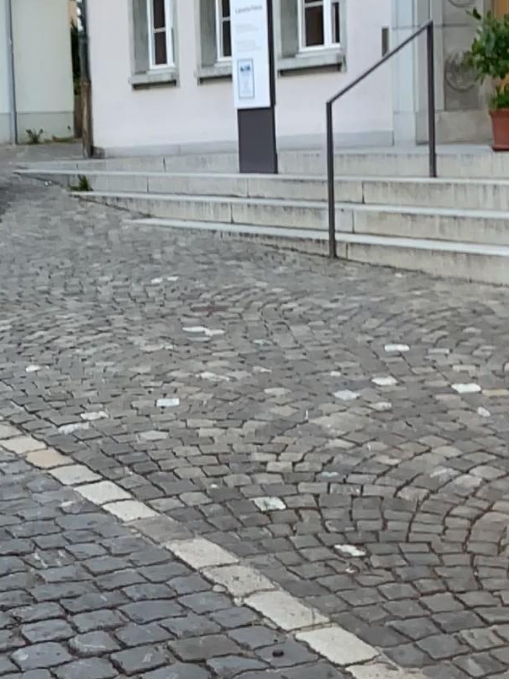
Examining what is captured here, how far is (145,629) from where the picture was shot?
3.37 metres

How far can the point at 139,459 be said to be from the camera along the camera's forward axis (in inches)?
184

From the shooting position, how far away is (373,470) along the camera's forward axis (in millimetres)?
4542

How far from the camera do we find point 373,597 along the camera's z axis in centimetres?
363

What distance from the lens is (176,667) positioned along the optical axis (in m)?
3.17

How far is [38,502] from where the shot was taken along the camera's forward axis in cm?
435
